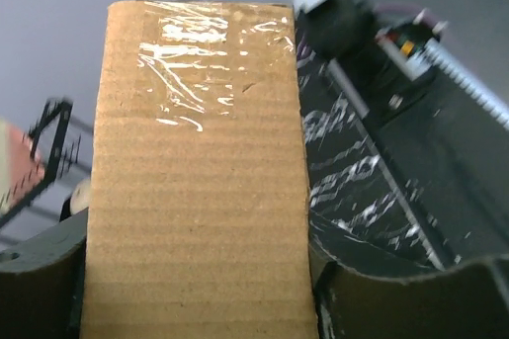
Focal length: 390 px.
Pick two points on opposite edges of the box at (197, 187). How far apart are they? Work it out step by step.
Real size ≈ 4.9 cm
Edges: (92, 188), (307, 186)
Apparent size = √((307 − 92)² + (188 − 186)²) = 215 px
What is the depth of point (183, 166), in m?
0.088
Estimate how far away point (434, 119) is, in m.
0.468
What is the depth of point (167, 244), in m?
0.082
